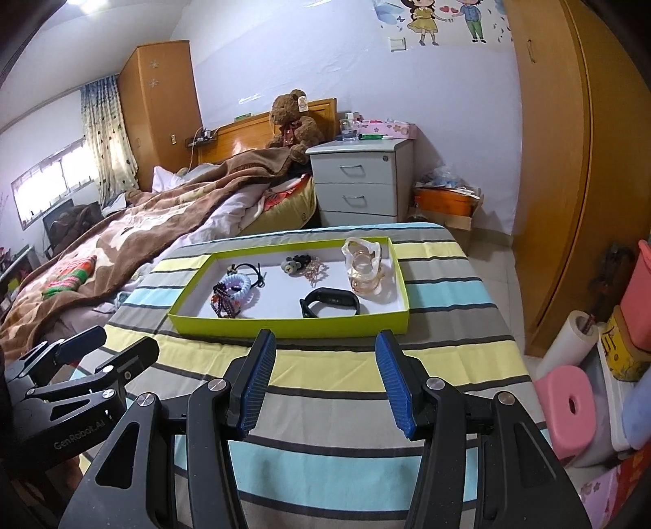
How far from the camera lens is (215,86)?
1.583 m

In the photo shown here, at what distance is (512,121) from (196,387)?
1.553 metres

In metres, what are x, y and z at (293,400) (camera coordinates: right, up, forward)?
(-0.026, -0.110, 0.196)

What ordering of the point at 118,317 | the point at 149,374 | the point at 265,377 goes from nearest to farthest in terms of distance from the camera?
the point at 265,377
the point at 149,374
the point at 118,317

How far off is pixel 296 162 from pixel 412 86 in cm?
77.8

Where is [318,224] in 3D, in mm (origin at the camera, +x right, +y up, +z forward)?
(-25, 249, 1246)

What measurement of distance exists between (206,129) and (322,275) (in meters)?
2.177

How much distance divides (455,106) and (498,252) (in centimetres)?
83.0

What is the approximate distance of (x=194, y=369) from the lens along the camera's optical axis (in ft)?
0.759

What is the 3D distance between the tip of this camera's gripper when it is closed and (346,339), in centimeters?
12.2

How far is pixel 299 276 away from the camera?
1.126 feet

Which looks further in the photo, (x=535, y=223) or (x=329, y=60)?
(x=329, y=60)

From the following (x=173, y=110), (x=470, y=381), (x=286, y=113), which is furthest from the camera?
(x=173, y=110)

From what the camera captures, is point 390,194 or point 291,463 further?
point 390,194

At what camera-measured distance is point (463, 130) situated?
1013 millimetres

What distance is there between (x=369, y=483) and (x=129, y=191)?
287.9 cm

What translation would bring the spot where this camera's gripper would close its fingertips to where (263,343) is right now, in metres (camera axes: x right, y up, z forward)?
(-0.027, 0.006, -0.025)

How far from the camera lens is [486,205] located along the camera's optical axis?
45.71 inches

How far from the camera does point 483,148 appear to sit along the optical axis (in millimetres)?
1006

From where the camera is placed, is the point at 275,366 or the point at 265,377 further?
the point at 275,366

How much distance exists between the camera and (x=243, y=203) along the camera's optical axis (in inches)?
35.50

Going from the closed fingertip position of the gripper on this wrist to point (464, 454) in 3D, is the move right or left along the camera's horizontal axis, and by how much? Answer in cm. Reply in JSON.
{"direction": "right", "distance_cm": 3.5}

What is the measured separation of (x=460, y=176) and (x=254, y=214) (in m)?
1.087

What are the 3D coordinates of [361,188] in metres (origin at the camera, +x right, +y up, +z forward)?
(0.161, 0.363, 1.019)

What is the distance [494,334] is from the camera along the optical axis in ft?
0.693

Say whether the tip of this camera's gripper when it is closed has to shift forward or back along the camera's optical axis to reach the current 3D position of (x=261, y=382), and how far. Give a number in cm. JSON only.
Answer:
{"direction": "back", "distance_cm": 3.9}

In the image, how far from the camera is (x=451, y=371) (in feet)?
0.630
